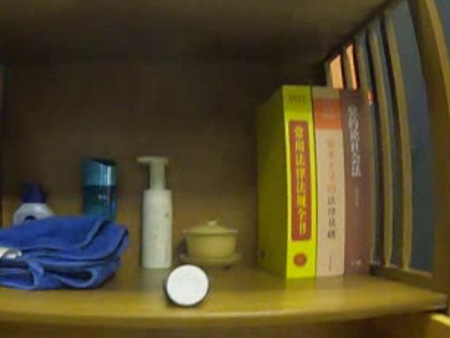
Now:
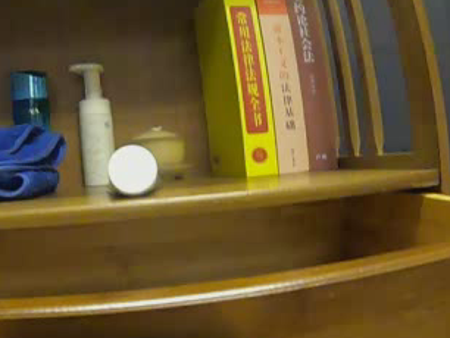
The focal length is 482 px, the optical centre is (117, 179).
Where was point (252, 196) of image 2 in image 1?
[284, 315]
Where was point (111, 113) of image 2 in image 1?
[171, 205]
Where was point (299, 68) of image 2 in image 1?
[345, 181]
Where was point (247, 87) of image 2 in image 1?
[297, 198]
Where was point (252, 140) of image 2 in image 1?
[295, 246]
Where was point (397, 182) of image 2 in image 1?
[410, 306]
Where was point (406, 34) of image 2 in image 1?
[438, 168]
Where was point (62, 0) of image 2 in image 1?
[136, 89]
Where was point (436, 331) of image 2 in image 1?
out of view
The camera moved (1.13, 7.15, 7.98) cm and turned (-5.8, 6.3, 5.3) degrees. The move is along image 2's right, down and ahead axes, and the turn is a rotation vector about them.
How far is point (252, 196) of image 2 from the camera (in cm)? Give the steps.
In image 1: (284, 315)
Lens distortion: too large to triangulate
Estimated depth ≈ 35.3 cm
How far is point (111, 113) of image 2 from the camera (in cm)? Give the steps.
In image 1: (171, 205)
Lens distortion: too large to triangulate
Estimated depth ≈ 71.6 cm
